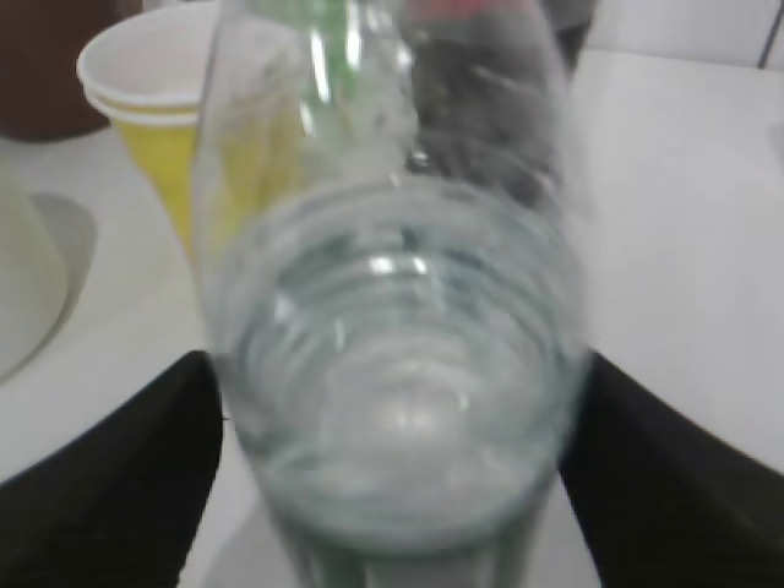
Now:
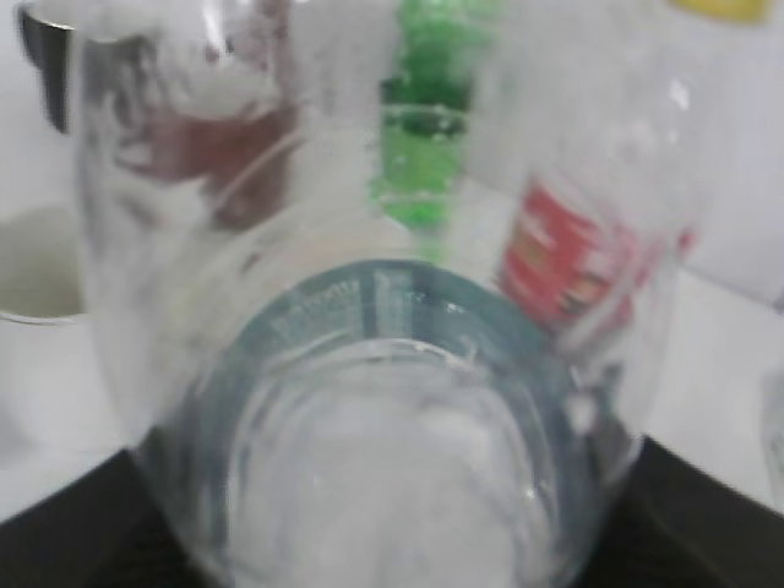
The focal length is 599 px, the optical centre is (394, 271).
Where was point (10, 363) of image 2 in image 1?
out of view
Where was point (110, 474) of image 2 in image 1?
on the gripper
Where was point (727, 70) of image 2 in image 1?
out of view
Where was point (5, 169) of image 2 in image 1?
out of view
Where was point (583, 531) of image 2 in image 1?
on the gripper
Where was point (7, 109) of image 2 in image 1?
out of view
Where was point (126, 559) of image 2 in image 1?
on the gripper
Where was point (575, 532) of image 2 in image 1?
on the gripper
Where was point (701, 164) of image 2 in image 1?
out of view
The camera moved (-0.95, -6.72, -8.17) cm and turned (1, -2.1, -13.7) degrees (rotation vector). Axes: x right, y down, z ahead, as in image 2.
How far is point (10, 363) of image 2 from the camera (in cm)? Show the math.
Match in image 1: out of view, so can't triangulate
Estimated depth ~ 27.9 cm
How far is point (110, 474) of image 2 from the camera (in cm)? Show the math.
Match in image 1: it moves with the camera, so can't triangulate
Estimated depth ~ 7.7 cm
